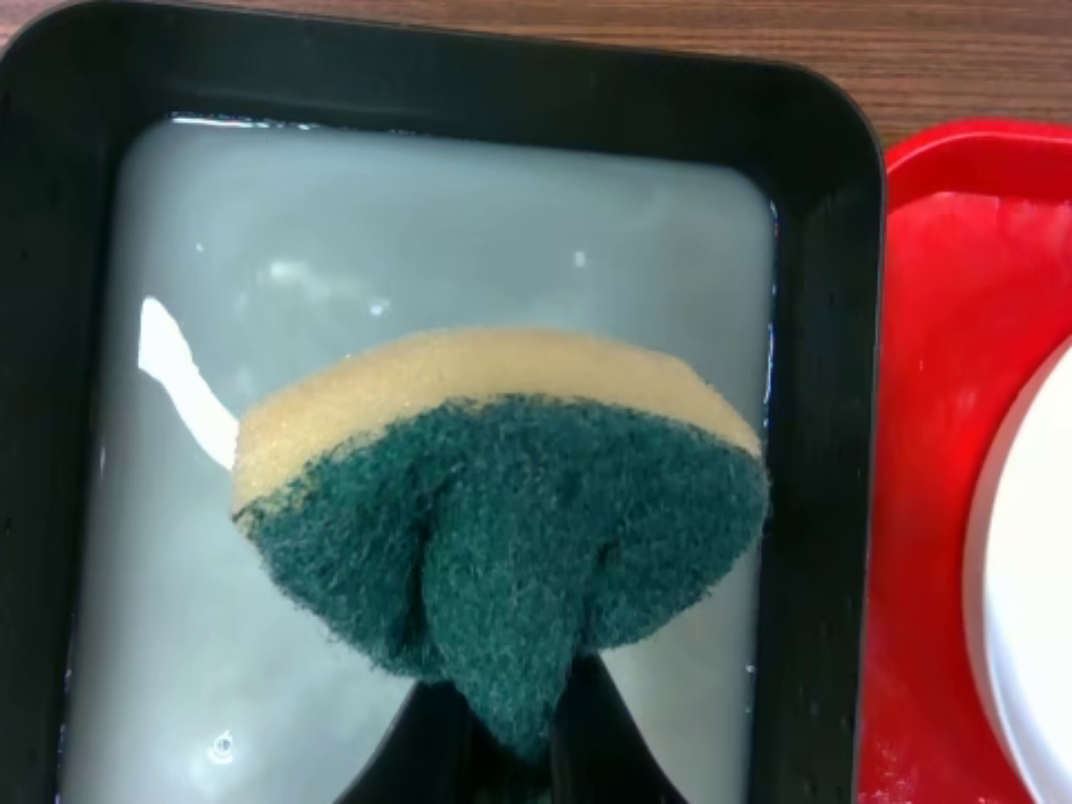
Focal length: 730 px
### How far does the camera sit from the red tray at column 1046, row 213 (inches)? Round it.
roughly 8 in

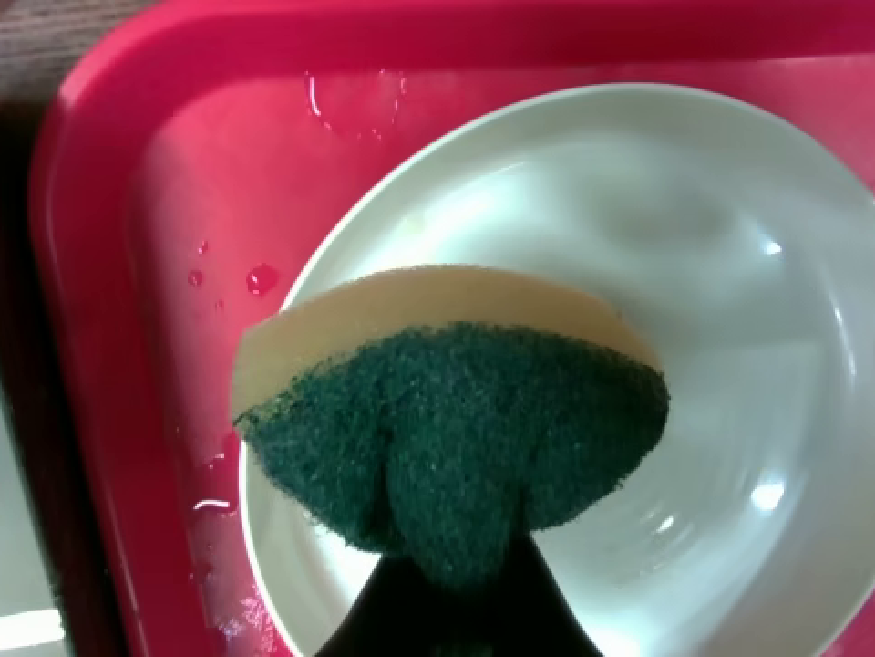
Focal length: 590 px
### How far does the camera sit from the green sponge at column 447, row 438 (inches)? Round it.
roughly 3 in

